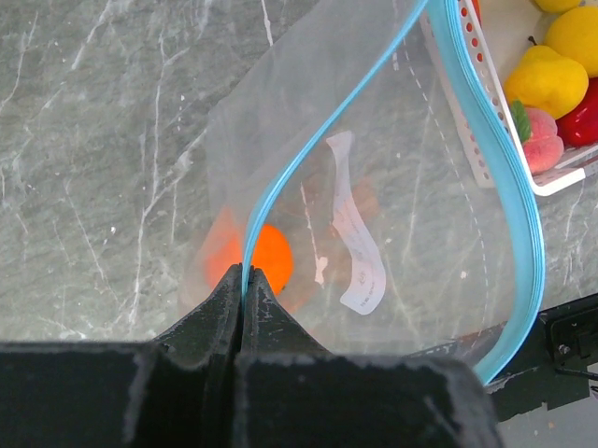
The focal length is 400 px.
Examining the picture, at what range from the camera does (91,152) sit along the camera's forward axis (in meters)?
0.363

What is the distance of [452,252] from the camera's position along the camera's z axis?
48.1cm

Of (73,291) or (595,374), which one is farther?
(595,374)

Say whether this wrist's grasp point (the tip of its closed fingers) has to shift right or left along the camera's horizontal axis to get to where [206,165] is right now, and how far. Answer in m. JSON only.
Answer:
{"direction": "left", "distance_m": 0.073}

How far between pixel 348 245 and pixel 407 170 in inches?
4.26

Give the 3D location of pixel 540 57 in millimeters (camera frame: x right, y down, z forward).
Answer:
(259, -180, 455)

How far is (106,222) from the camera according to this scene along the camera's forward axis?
1.212 ft

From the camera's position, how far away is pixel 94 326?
1.212 feet

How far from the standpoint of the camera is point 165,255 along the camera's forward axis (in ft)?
1.268

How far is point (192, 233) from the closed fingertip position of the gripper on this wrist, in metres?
0.260

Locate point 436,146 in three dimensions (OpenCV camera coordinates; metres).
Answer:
(0.154, -0.088, 0.469)

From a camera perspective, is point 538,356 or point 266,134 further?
point 538,356

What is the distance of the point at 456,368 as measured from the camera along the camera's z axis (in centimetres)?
3.5

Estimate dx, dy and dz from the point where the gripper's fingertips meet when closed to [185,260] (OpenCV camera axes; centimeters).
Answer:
(-9.4, 1.8, 24.4)

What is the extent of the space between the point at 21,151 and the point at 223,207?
0.631 ft

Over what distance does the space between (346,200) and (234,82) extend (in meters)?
0.168

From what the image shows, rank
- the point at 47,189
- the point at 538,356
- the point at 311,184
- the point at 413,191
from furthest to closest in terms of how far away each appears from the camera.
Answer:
the point at 538,356, the point at 413,191, the point at 311,184, the point at 47,189

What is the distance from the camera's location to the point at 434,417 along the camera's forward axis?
0.032 meters

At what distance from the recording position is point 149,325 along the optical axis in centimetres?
38.4

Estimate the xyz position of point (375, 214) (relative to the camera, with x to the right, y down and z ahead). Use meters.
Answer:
(0.082, -0.011, 0.450)

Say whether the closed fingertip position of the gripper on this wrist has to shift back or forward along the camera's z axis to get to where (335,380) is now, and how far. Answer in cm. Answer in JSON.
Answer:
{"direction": "back", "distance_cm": 11.5}

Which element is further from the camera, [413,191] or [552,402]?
[552,402]

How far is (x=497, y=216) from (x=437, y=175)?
9.3cm

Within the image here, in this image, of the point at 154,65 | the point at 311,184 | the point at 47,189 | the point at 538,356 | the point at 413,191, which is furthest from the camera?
the point at 538,356

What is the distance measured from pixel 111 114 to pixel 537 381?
0.578 meters

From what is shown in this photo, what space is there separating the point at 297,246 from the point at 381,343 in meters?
0.148

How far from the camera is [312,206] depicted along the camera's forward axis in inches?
16.87
